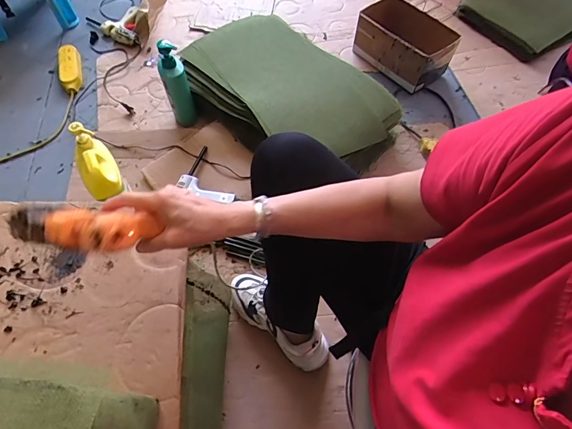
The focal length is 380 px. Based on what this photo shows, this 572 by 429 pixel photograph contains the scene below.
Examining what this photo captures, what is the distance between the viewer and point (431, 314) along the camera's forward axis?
1.090 ft

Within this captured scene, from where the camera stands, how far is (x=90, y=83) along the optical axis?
117.4 centimetres

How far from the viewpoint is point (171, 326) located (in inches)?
20.31

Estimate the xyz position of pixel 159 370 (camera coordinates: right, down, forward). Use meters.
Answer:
(-0.164, 0.202, 0.494)

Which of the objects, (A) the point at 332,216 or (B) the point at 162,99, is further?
(B) the point at 162,99

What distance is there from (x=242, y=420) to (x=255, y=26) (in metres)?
1.056

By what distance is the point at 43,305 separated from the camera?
0.520 m

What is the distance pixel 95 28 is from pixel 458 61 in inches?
49.57

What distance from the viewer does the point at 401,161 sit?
108.1 cm

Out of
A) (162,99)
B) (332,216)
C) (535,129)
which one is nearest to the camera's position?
(535,129)

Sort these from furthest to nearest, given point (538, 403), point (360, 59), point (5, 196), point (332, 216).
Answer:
point (360, 59) > point (5, 196) > point (332, 216) > point (538, 403)

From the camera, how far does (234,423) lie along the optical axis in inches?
30.04

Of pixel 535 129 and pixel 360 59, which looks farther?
pixel 360 59

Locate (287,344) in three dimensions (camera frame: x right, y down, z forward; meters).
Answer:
(0.004, 0.262, 0.764)

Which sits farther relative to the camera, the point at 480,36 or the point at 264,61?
the point at 480,36

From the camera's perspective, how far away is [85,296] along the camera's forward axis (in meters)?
0.530

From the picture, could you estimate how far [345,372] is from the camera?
0.809 m

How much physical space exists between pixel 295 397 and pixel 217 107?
0.746 m

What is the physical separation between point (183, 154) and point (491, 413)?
927mm

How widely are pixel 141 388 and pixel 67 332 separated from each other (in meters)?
0.128

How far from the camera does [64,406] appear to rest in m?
0.251

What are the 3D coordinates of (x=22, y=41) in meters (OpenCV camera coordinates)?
(-0.895, -0.587, 1.264)

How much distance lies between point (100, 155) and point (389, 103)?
72.3 cm
